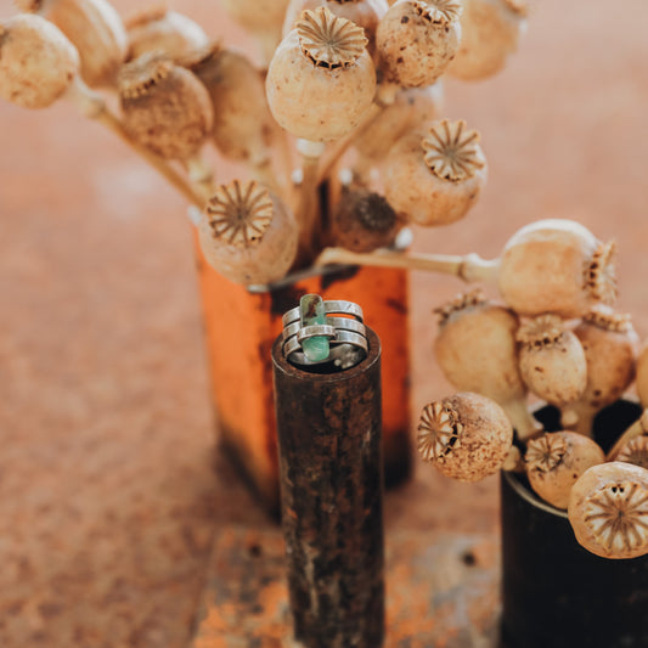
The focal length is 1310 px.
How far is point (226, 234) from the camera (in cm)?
33.3
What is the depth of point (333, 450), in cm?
32.5
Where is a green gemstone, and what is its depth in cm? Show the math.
Position in the image: (309, 319)
Edge pixels: (309, 294), (317, 361)
Span in the image = sqrt((317 - 309)^2 + (361 - 294)^2) = 67 px
Actual span ≈ 1.6 cm
Depth = focal length * actual span / span in the image = 1310 * 1.6 / 67 = 31.3 cm
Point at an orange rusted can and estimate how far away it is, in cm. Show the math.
Position in the image: (253, 362)
Edge pixels: (212, 384), (406, 331)
Span in the image = sqrt((406 - 212)^2 + (384 - 331)^2) = 201 px
Actual span ≈ 6.4 cm
Depth = focal length * actual span / span in the image = 1310 * 6.4 / 201 = 41.7 cm
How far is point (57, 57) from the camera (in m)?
0.339
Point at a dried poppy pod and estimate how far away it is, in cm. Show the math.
Position in the image: (484, 355)
Edge pixels: (454, 300), (528, 437)
Span in the image = sqrt((528 - 454)^2 + (437 - 300)^2) = 156 px
Actual span ≈ 4.1 cm
Depth = focal length * actual span / span in the image = 1310 * 4.1 / 156 = 34.4 cm
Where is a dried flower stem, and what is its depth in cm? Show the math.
Position in the image: (418, 263)
Edge pixels: (321, 253), (496, 270)
Span in the image = sqrt((496 - 321)^2 + (270 - 253)^2) = 176 px
Actual span ≈ 5.0 cm
Depth = focal length * actual span / span in the image = 1310 * 5.0 / 176 = 37.2 cm
